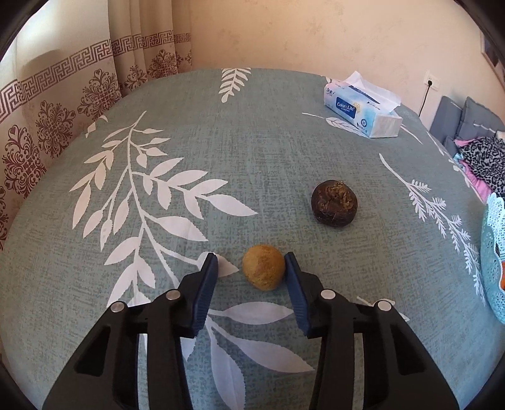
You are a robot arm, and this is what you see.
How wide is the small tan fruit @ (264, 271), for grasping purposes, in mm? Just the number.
25

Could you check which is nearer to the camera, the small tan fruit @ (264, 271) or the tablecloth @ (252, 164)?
small tan fruit

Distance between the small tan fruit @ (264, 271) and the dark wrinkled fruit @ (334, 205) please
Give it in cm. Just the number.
8

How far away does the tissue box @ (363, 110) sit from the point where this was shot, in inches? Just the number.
9

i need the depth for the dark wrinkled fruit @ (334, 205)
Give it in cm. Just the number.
14

